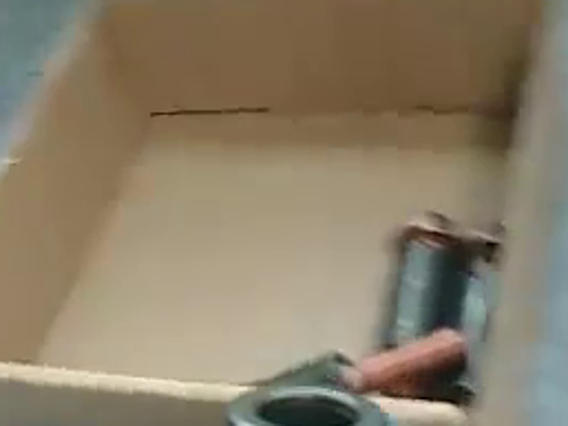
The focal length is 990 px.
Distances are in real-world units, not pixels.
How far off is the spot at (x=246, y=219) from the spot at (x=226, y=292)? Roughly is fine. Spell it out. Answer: three centimetres
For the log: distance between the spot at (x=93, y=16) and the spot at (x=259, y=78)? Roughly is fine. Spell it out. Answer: six centimetres
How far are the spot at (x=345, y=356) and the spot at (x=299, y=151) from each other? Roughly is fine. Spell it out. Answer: nine centimetres
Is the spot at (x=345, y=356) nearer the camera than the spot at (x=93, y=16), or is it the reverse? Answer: the spot at (x=345, y=356)
